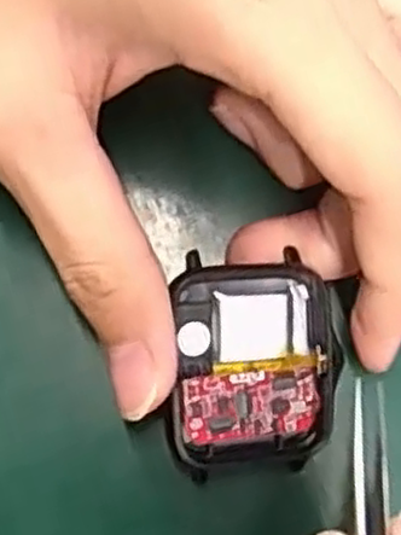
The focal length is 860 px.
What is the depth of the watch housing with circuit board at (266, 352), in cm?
19.0
